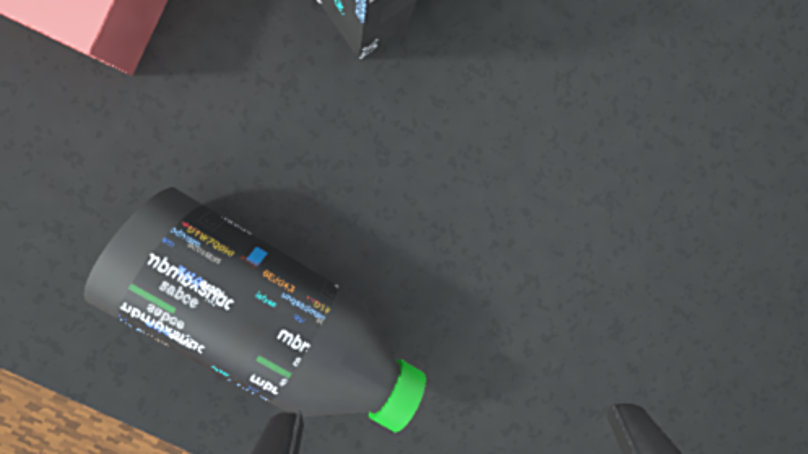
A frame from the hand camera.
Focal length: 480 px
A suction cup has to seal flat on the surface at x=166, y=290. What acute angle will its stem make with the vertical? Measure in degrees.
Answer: 0 deg
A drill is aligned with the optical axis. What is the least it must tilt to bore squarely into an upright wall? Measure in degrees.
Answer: 81 deg
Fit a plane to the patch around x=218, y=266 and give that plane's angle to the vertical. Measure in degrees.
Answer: 55 deg
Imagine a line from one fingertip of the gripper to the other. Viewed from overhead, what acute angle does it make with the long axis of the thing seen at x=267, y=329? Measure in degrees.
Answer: 34 deg
